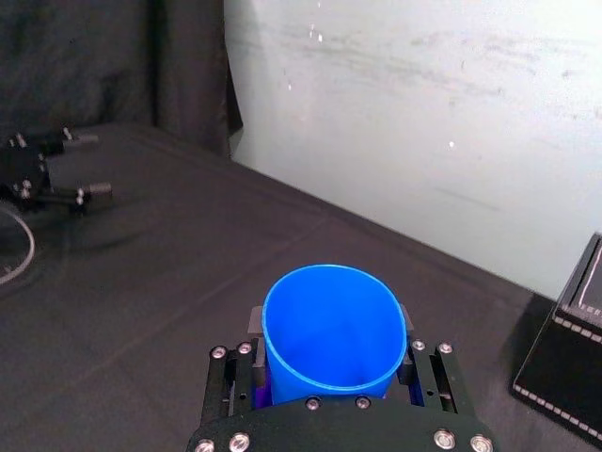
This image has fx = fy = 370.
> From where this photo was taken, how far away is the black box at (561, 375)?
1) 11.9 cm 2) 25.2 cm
2)
